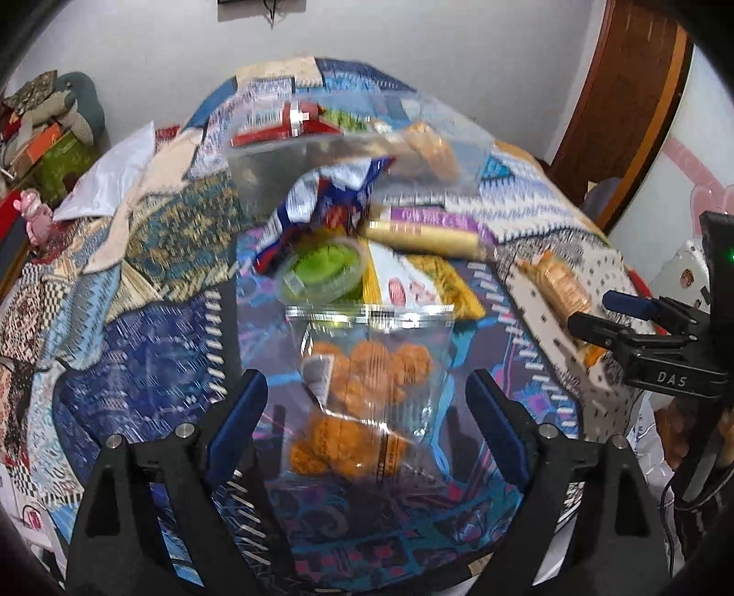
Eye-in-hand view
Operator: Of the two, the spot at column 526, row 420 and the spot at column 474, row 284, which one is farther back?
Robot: spot at column 474, row 284
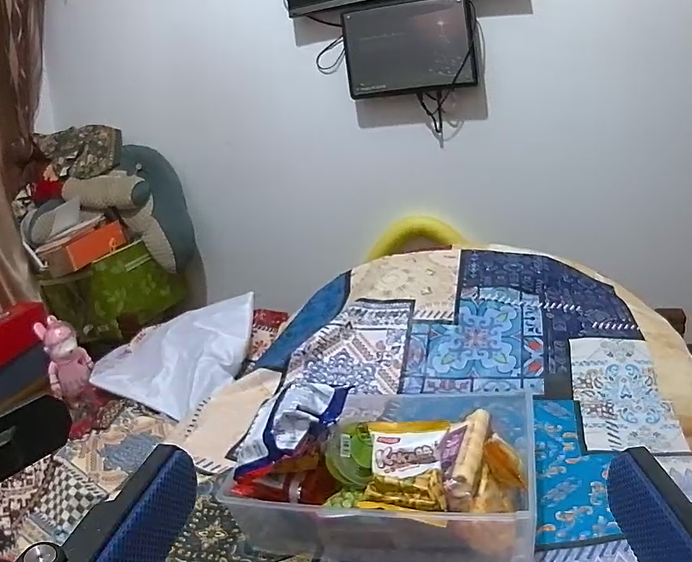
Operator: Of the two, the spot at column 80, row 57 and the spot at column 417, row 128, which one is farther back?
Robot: spot at column 80, row 57
